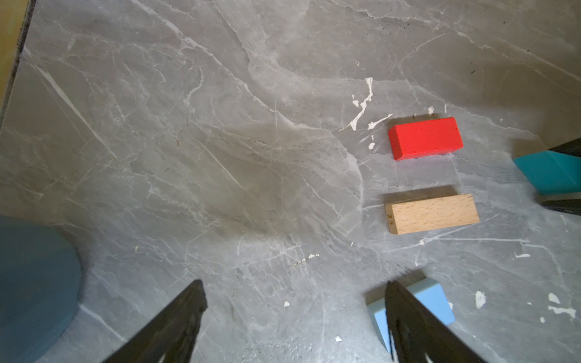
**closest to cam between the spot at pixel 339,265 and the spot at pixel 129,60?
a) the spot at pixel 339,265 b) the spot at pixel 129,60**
a)

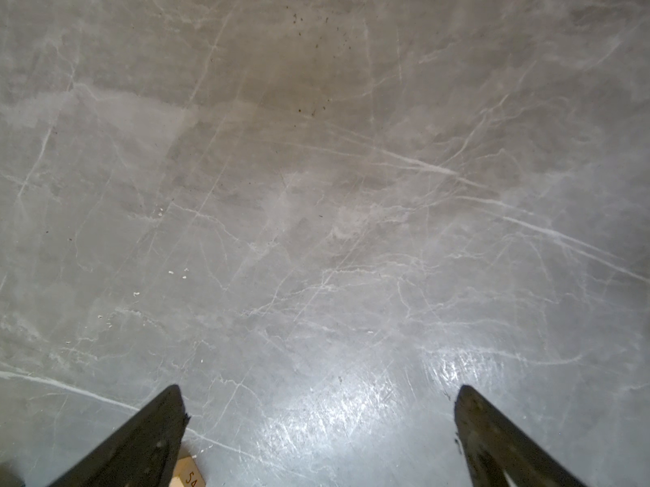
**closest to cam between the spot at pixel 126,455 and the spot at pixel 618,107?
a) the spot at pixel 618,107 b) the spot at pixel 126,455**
b)

